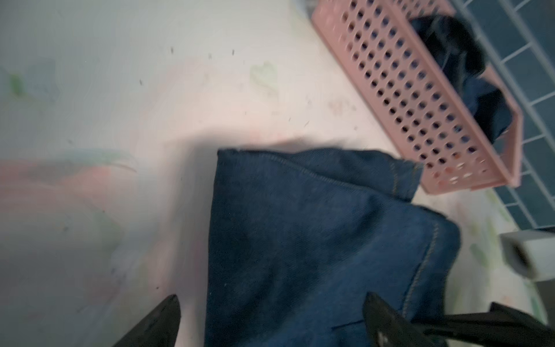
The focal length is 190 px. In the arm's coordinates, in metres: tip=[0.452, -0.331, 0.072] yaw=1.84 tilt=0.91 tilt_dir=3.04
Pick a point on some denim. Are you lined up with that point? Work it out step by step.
Denim: pixel (321, 234)
Where the gripper would land if lowered vertically: (241, 292)
Offset right in the image ~ 0.059 m
Offset up in the image ~ 0.037 m
Image right, in the arm's axes = (cos(yaw), sin(yaw)) = (cos(1.84), sin(1.84)) = (-0.266, 0.964)
Image up, in the arm's axes = (-sin(yaw), cos(yaw)) = (-0.964, -0.266)
Move = offset right * image right + offset up * image up = 0.059 * (-0.266, 0.964) + 0.037 * (-0.964, -0.266) = (-0.051, 0.047) m
New position = tip + move = (0.452, -0.331) + (-0.051, 0.047) = (0.401, -0.284) m
Length of the move = sqrt((-0.051)**2 + 0.047**2) = 0.069 m
Lined up (within 0.02 m)? 0.069 >= 0.02, so no
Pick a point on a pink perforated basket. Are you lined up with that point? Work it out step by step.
Pink perforated basket: pixel (371, 38)
Where the gripper would land if lowered vertically: (241, 292)
Offset right in the image ~ 0.147 m
Offset up in the image ~ 0.272 m
Image right, in the arm's axes = (cos(yaw), sin(yaw)) = (cos(1.84), sin(1.84)) = (-0.266, 0.964)
Image up, in the arm's axes = (-sin(yaw), cos(yaw)) = (-0.964, -0.266)
Move = offset right * image right + offset up * image up = 0.147 * (-0.266, 0.964) + 0.272 * (-0.964, -0.266) = (-0.301, 0.069) m
New position = tip + move = (0.452, -0.331) + (-0.301, 0.069) = (0.151, -0.262) m
Length of the move = sqrt((-0.301)**2 + 0.069**2) = 0.309 m
Lined up (within 0.02 m)? 0.309 >= 0.02, so no
